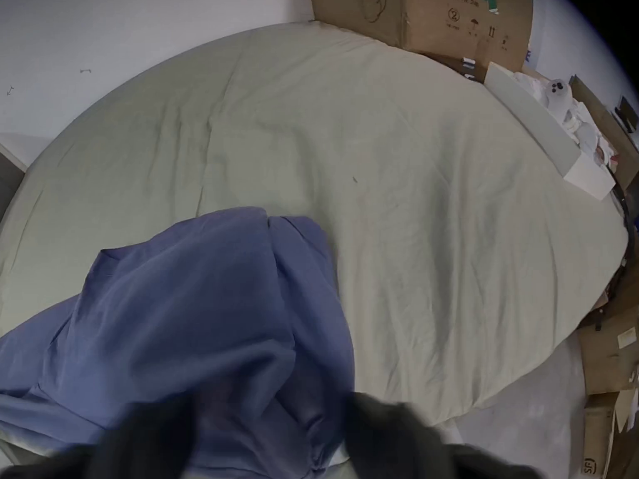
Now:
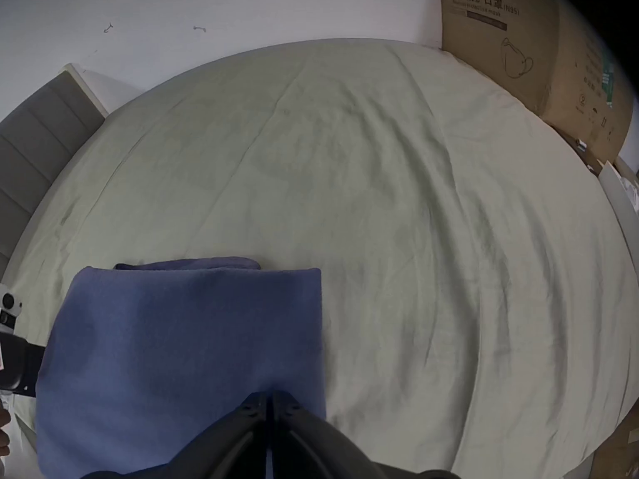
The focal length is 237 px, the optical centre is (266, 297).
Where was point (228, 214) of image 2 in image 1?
[73, 246]
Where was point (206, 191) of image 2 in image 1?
[66, 233]
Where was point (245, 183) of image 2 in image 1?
[83, 220]
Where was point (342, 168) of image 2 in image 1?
[133, 185]
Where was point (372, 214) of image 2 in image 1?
[139, 214]
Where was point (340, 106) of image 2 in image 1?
[156, 126]
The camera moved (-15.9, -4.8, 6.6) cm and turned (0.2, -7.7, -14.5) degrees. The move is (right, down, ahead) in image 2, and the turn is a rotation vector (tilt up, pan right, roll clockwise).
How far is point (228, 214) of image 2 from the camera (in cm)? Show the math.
Match in image 1: (73, 246)
Lens distortion: too large to triangulate
Depth: about 20.1 cm
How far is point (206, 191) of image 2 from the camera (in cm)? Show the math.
Match in image 1: (66, 233)
Lens distortion: too large to triangulate
Depth: about 22.2 cm
